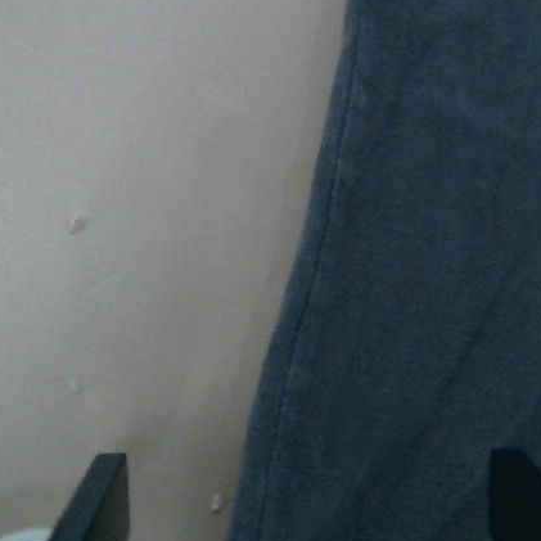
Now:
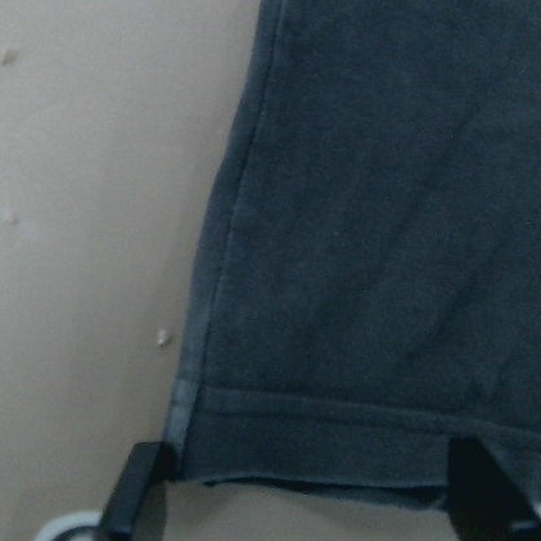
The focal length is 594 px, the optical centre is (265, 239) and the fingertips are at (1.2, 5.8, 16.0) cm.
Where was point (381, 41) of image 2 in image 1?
[431, 192]
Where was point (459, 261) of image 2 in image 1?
[506, 413]
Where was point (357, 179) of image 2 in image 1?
[408, 333]
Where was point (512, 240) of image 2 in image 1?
out of view
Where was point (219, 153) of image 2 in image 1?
[274, 314]
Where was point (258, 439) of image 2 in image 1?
out of view
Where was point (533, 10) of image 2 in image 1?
out of view
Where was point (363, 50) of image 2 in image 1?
[414, 202]
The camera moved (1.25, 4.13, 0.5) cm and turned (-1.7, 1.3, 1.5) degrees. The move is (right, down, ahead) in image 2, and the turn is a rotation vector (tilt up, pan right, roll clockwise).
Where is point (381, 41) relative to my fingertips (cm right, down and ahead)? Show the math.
Same point in image 1: (431, 192)
Lens distortion: small
Without the rotation = (431, 192) rotated by (1.7, -1.3, -1.5) degrees = (416, 170)
Disparity in y = 170 - 41 = 129 px
Pixels from centre = 170 - 239 = -69 px
Depth = (focal length * move down - pixels from centre * move ahead) / disparity = (594 * 4.13 - (-69) * 0.5) / 129 = (2453.22 - (-34.5)) / 129 = 2487.72 / 129 = 19.3 cm
Right of the camera = (x - centre x) * depth / focal length = (381 - 265) * 19.3 / 594 = 3.8 cm
Down from the camera = (y - centre y) * depth / focal length = (41 - 239) * 19.3 / 594 = -6.4 cm
Offset = (right, down, depth) - fingertips = (3.8, -6.4, 19.3) - (1.2, 5.8, 16.0) = (2.6, -12.2, 3.3) cm
Between the fingers? no
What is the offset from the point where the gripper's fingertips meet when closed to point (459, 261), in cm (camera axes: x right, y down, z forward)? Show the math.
Same point in image 1: (506, 413)
Lens distortion: small
Without the rotation = (506, 413) rotated by (1.7, -1.3, -1.5) degrees = (493, 387)
Disparity in y = 387 - 261 = 126 px
Pixels from centre = 387 - 239 = 148 px
Depth = (focal length * move down - pixels from centre * move ahead) / disparity = (594 * 4.13 - 148 * 0.5) / 126 = (2453.22 - 74) / 126 = 2379.22 / 126 = 18.9 cm
Right of the camera = (x - centre x) * depth / focal length = (459 - 265) * 18.9 / 594 = 6.2 cm
Down from the camera = (y - centre y) * depth / focal length = (261 - 239) * 18.9 / 594 = 0.7 cm
Offset = (right, down, depth) - fingertips = (6.2, 0.7, 18.9) - (1.2, 5.8, 16.0) = (5.0, -5.1, 2.9) cm
Between the fingers? no
